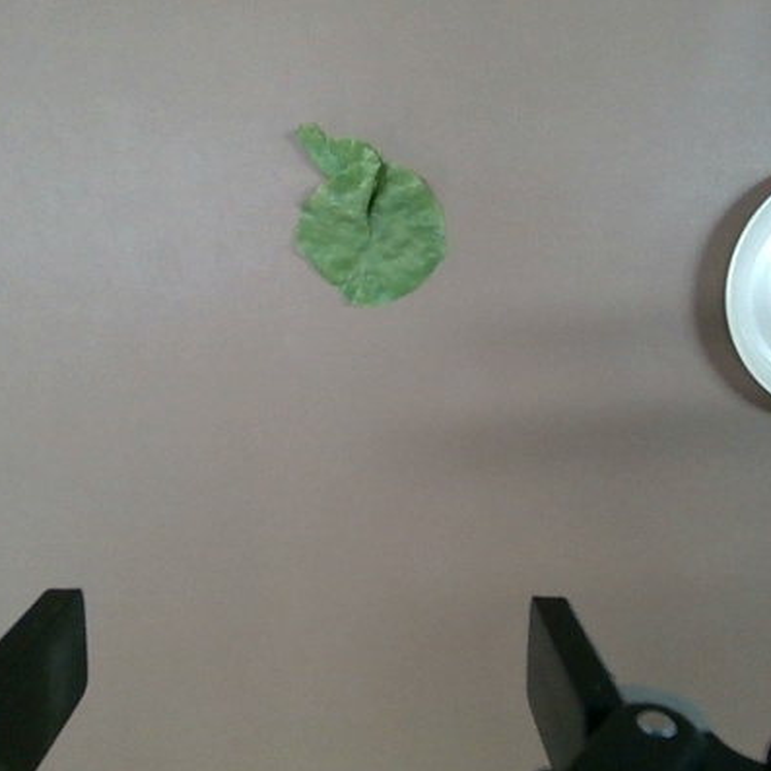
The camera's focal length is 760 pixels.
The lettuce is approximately 11.0 cm in width.
